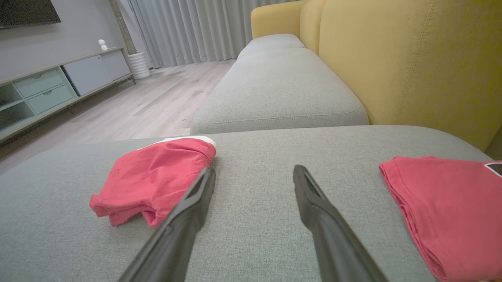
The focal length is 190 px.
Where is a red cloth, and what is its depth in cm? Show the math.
Pixel: (154, 173)
Edge pixels: (111, 224), (184, 138)
Size in the image = √((184 − 111)² + (224 − 138)²) = 113 px
Actual size ≈ 14.7 cm
Depth = focal length × actual size ÷ size in the image = 190 × 14.7 ÷ 113 = 24.7 cm
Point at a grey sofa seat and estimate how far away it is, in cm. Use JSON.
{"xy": [61, 244], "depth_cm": 24.0}
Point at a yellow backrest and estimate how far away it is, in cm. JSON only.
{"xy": [412, 50], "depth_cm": 41.4}
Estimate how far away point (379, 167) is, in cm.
27.1
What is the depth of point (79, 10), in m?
2.194
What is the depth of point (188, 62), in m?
3.431
